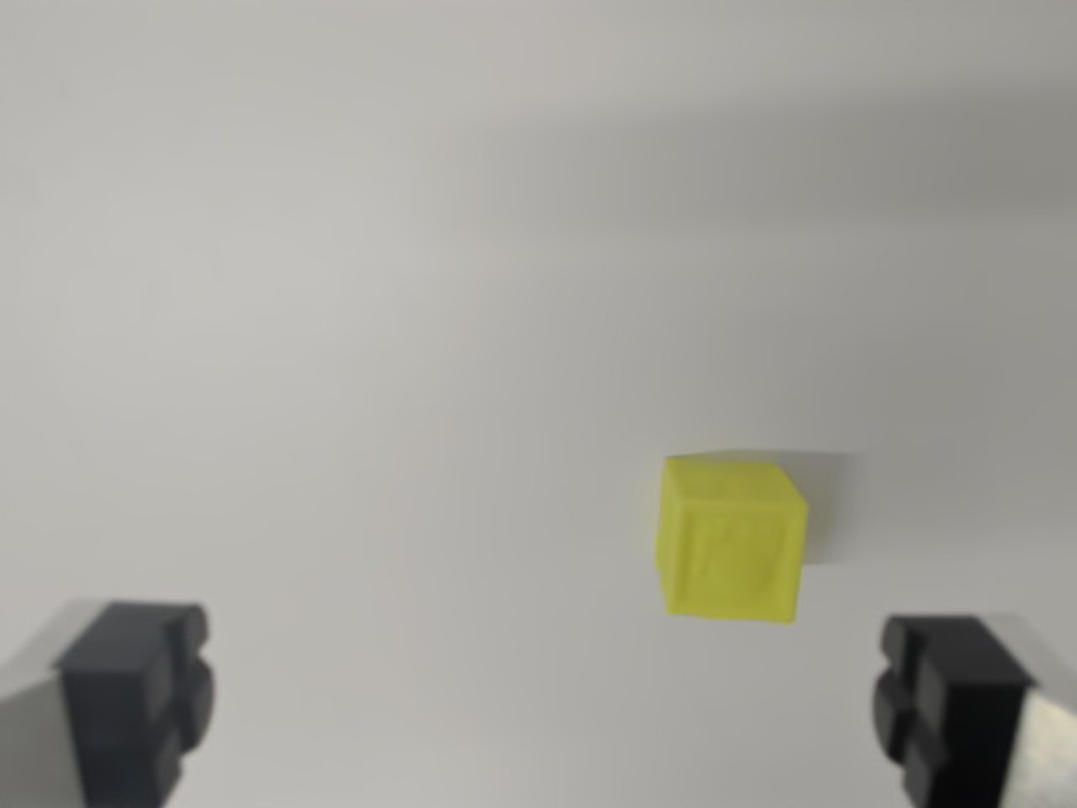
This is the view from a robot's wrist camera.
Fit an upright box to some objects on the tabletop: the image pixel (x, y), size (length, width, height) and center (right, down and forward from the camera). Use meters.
yellow cube: [731, 539]; [0.059, 0.058, 0.050]; [0.082, 0.057, 0.380] m

